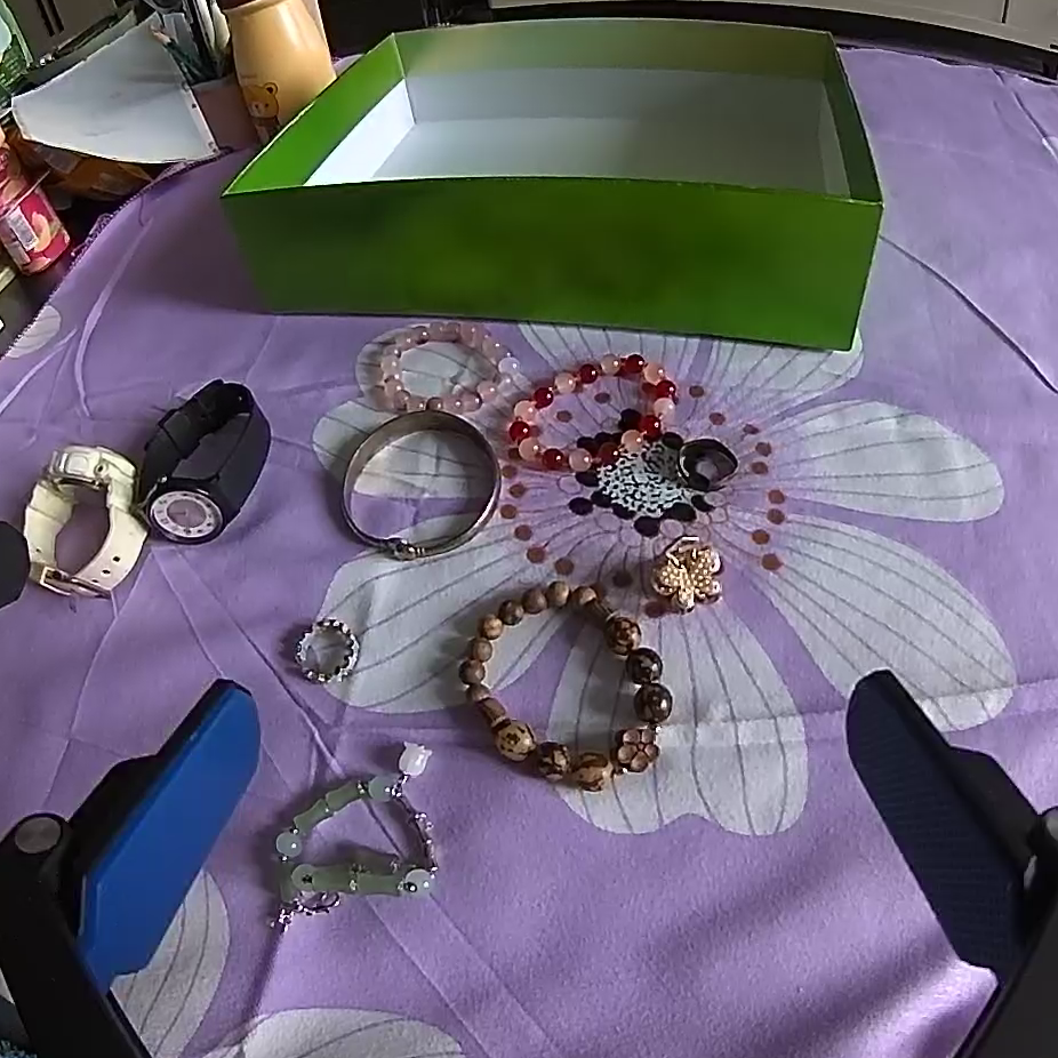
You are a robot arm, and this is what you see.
> If the brooch at x=688, y=574 and the white watch at x=82, y=517 swapped places, on which side of the white watch at x=82, y=517 would the brooch at x=688, y=574 then be in the image, right or left?
Left.
> If paper is unrolled rightward across the image from beyond both, which of the brooch at x=688, y=574 or the white watch at x=82, y=517 vanishes under it second?
The brooch.
